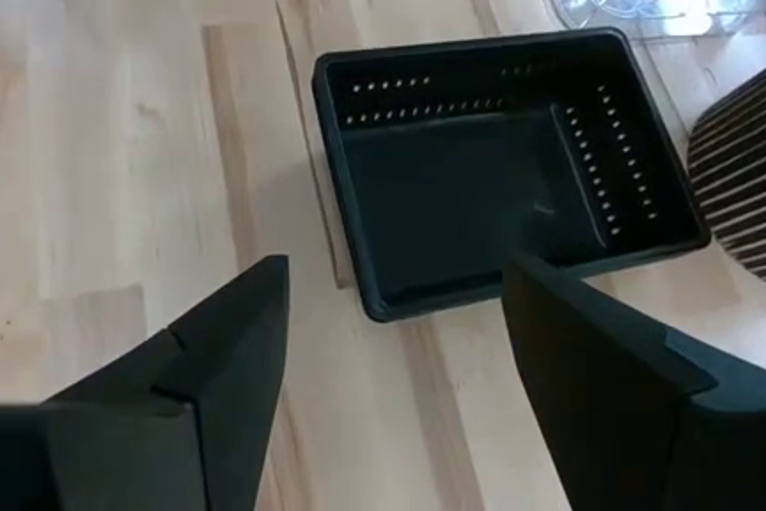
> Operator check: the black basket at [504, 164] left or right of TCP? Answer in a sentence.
Horizontally, the black basket is offset from the gripper to the right.
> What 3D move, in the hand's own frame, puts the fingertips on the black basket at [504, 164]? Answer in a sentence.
In the gripper's frame, the offset from the fingertips to the black basket at [504, 164] is 2.6 inches right, 1.5 inches down and 7.4 inches forward.
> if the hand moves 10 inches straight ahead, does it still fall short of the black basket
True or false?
False
